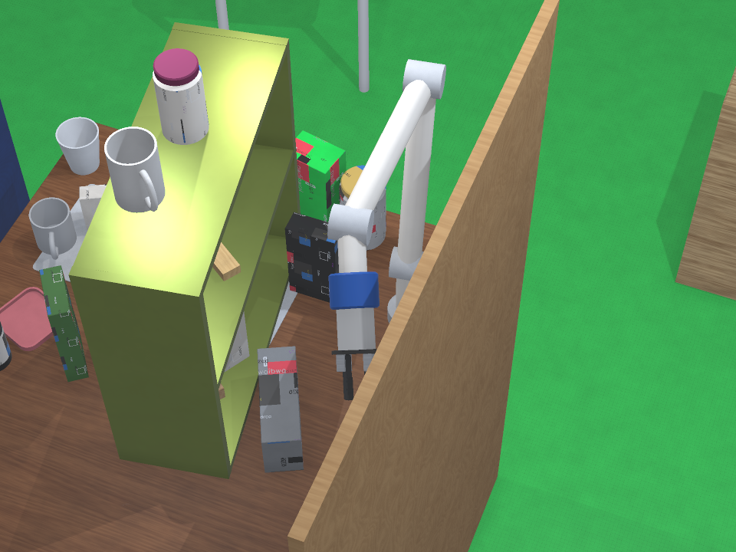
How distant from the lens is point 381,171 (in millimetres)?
2121

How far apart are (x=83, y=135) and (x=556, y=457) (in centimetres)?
131.8

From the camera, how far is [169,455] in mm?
2335

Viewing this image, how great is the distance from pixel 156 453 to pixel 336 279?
0.49 m

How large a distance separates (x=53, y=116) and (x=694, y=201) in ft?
5.71

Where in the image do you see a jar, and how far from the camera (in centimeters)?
(180, 96), 204.7 centimeters

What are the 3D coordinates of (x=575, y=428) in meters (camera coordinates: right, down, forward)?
(0.481, 0.353, 3.384)

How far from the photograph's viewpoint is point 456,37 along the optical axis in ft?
13.69

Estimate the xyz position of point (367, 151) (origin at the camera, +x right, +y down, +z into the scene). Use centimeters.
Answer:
(-0.1, -33.4, 391.1)

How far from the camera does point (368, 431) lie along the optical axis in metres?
1.79

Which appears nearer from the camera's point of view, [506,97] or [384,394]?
[384,394]

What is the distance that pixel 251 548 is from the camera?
7.497ft

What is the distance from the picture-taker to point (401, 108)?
216.9 cm

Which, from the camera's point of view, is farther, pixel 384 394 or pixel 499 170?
pixel 499 170

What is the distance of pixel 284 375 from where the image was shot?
236.8 centimetres

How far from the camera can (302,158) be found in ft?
8.35

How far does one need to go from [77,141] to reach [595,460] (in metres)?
1.39

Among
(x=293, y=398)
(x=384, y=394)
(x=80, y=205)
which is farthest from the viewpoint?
(x=80, y=205)
